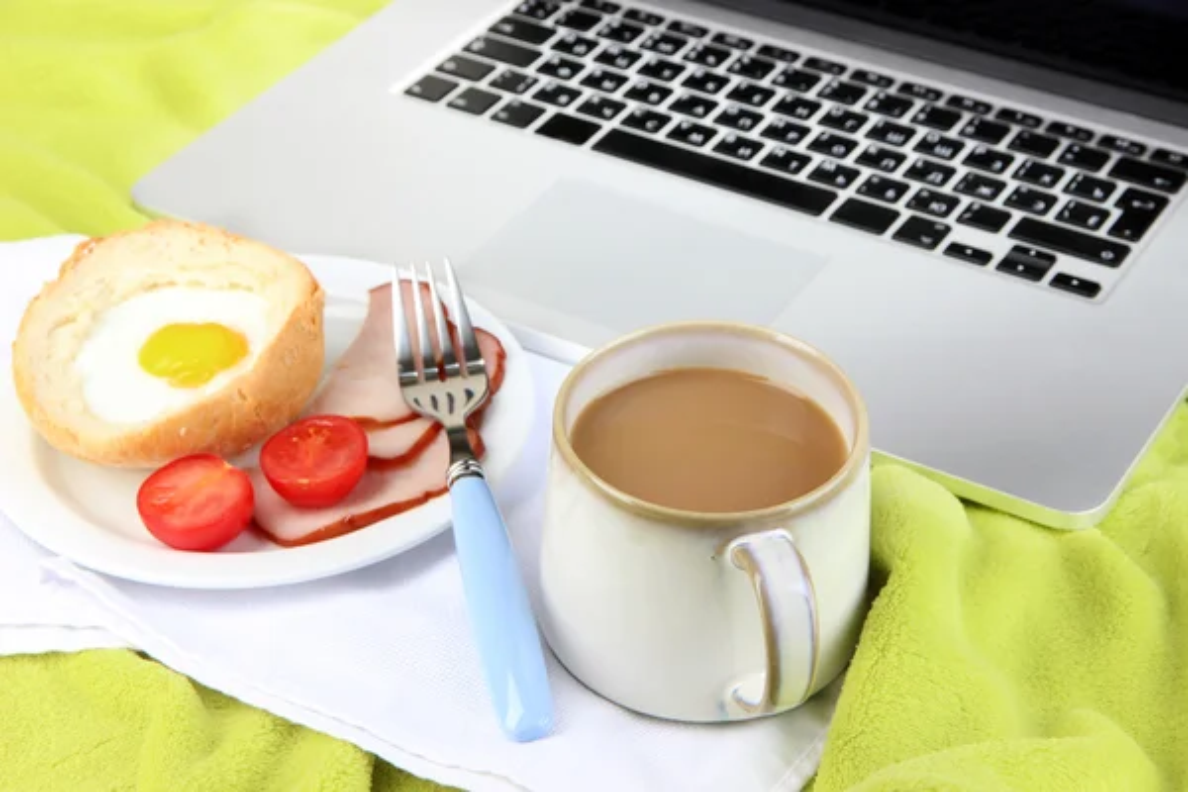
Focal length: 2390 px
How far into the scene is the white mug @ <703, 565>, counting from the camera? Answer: 634 mm
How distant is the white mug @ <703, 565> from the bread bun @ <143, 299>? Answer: 237 mm
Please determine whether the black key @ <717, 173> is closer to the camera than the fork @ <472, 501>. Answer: No
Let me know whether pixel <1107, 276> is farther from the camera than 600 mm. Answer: Yes
